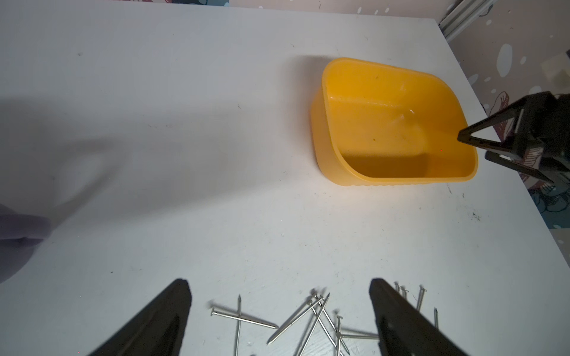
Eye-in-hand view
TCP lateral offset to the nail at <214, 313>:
67 mm left
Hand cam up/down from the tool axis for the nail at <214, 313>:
down
